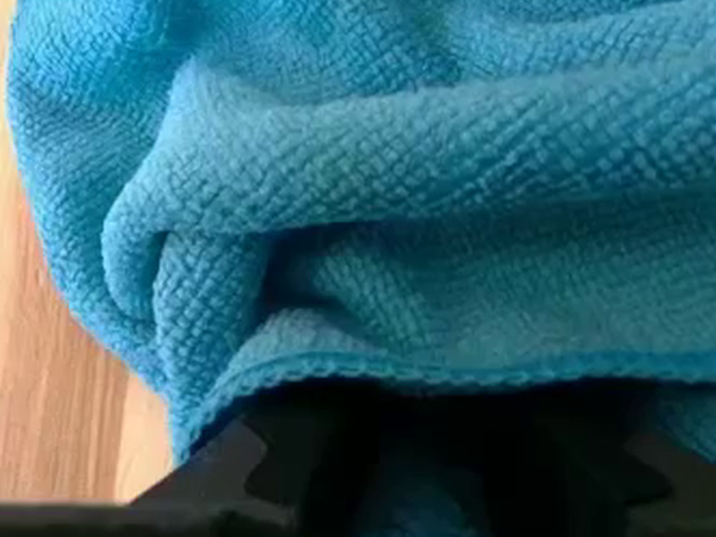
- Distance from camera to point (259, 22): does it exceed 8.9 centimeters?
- Yes.
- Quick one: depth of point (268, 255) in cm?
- 9.4 centimeters.
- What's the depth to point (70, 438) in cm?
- 12.6 centimeters.
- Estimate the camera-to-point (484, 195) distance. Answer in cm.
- 8.5 centimeters.
